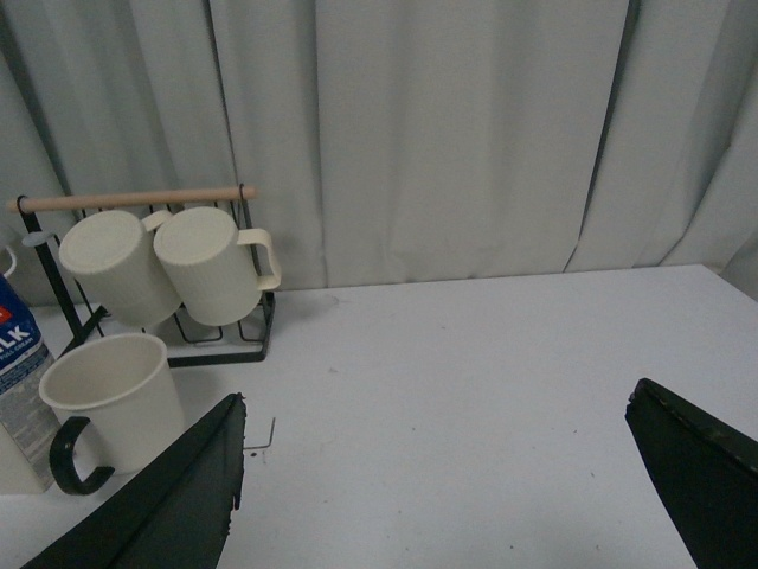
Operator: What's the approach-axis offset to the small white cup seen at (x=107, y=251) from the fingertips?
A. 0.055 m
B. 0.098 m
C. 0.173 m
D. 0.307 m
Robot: D
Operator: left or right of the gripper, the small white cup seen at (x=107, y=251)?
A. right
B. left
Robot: B
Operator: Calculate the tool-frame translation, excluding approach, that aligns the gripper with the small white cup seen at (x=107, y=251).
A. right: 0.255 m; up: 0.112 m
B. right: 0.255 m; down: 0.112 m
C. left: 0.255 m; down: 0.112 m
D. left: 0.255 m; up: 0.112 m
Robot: C
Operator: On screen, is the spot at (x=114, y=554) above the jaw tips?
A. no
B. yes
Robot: A
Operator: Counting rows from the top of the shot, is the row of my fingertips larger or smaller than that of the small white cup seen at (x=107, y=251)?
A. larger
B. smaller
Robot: A
